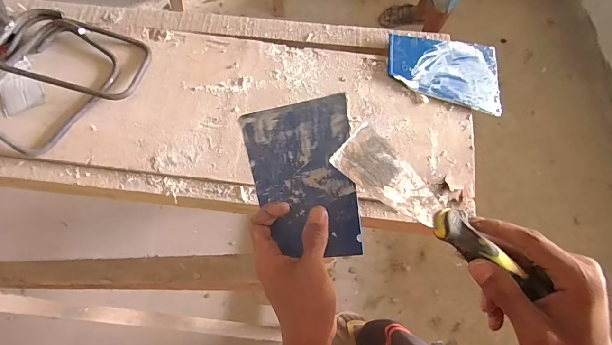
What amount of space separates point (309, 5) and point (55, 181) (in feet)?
5.47

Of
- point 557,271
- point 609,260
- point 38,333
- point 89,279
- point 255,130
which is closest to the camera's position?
point 557,271

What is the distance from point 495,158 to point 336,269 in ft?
2.70

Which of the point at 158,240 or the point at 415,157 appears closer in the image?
the point at 415,157

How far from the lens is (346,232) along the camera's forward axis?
1.010 ft

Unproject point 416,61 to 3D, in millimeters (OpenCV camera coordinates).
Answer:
(149, -148, 483)

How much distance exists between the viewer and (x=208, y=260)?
47.2cm

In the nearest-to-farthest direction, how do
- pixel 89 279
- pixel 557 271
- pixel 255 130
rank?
pixel 557 271 → pixel 255 130 → pixel 89 279

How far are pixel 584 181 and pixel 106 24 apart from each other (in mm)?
1772

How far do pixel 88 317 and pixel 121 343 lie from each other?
41.2 cm

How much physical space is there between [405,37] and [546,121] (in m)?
1.50

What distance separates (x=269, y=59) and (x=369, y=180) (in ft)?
0.92

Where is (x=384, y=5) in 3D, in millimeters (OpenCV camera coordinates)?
(436, -924, 1994)

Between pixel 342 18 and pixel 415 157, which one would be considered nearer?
pixel 415 157

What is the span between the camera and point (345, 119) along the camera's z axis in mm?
327

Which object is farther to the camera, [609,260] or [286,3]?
[286,3]

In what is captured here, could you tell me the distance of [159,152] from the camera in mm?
428

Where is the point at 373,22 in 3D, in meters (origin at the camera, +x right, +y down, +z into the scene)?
(0.358, -0.790, 1.897)

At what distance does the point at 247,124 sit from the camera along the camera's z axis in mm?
363

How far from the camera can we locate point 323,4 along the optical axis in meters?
1.84

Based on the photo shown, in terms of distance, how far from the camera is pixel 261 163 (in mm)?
345

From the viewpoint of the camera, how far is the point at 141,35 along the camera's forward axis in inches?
19.04

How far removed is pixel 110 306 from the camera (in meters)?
0.92
